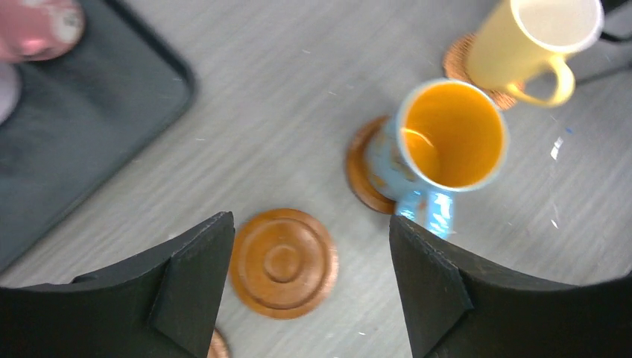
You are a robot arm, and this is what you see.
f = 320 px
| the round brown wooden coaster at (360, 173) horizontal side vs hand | right |
